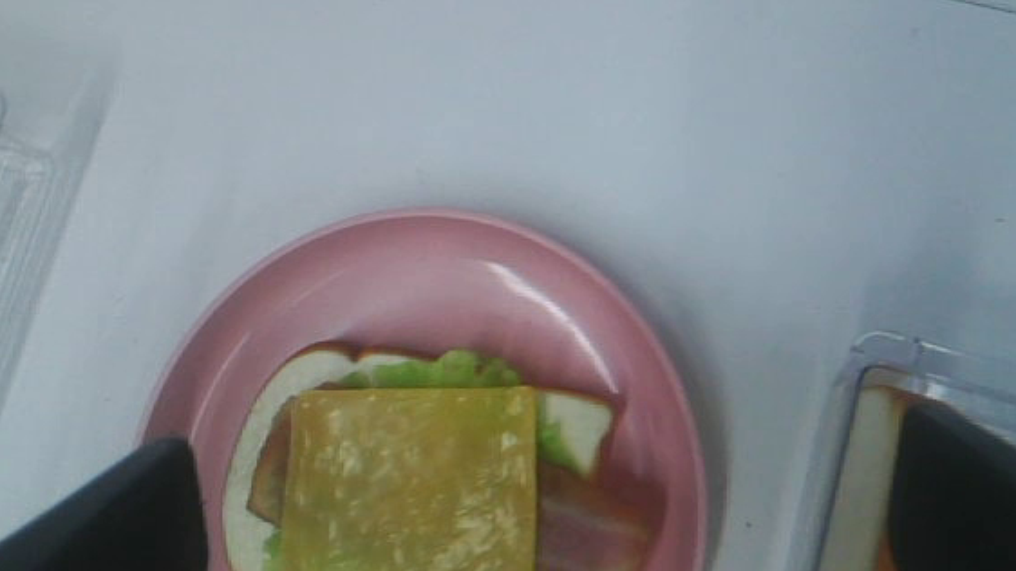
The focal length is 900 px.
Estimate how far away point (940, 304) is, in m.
0.351
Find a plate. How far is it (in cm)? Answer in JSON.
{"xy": [416, 280], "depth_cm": 35.6}
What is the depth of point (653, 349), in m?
0.324
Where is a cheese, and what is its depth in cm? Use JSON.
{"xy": [409, 506], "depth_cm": 31.2}
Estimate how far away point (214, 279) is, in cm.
36.9
